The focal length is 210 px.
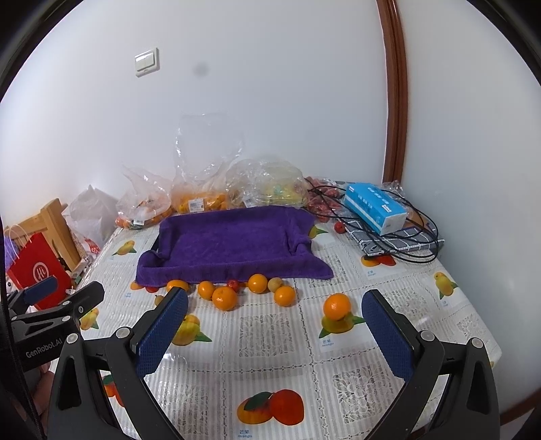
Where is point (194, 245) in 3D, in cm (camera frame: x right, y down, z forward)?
(-18.8, 3.5, 46.4)

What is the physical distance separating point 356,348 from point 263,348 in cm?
13.2

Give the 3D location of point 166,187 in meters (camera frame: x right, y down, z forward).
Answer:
(-0.273, -0.108, 0.472)

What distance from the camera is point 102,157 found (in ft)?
1.820

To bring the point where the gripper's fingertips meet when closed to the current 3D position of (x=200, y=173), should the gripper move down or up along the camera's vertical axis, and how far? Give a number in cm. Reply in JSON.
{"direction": "up", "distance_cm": 15.7}

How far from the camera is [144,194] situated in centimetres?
47.7

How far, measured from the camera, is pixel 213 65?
1.492 ft

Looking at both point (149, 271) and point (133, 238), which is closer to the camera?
point (149, 271)

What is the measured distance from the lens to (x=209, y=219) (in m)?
0.523

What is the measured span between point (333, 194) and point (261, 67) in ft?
1.435

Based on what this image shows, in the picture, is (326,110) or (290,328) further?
(326,110)

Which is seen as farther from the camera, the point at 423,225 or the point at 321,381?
the point at 423,225

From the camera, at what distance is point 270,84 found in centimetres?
50.8

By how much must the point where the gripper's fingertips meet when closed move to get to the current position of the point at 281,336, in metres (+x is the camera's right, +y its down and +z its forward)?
(0.009, 0.119, 0.147)

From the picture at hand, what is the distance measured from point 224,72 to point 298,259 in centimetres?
56.1

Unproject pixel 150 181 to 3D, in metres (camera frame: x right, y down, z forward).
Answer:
(-0.317, -0.125, 0.458)

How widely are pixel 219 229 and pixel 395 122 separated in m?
0.652

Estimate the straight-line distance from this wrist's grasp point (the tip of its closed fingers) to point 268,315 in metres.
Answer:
0.207

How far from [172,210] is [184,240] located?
171mm

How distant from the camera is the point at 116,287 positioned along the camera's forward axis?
1.153ft

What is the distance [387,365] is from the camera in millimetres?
212

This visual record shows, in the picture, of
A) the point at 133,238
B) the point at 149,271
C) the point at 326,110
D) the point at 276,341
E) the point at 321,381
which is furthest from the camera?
the point at 326,110

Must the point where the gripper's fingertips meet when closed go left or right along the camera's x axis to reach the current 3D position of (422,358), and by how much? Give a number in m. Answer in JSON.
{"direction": "right", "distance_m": 0.052}

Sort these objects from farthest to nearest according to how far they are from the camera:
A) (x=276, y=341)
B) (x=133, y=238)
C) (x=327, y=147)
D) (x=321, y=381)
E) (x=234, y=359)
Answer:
(x=327, y=147), (x=133, y=238), (x=276, y=341), (x=234, y=359), (x=321, y=381)

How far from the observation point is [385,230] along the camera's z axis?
43.0cm

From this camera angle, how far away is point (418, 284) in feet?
1.059

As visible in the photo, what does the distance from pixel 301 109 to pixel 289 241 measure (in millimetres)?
414
